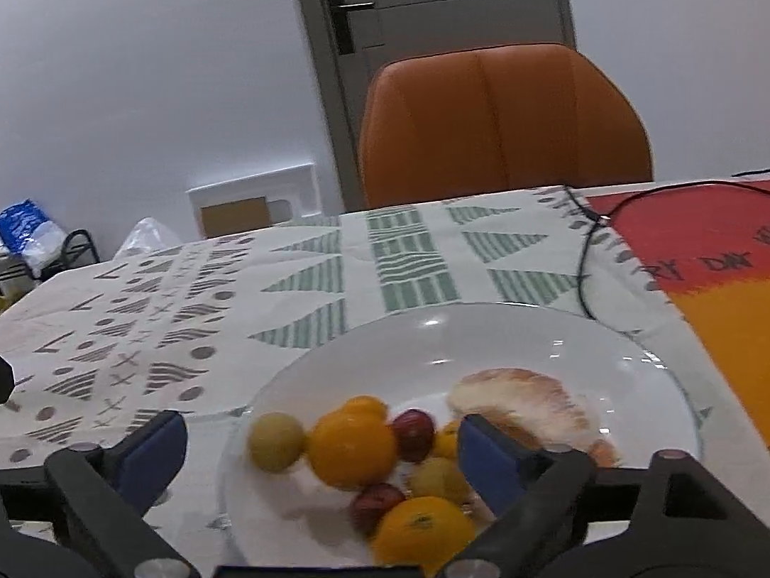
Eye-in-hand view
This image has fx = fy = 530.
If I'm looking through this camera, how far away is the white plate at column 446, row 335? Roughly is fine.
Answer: 29 centimeters
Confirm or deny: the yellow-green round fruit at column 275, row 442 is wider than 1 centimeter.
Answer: Yes
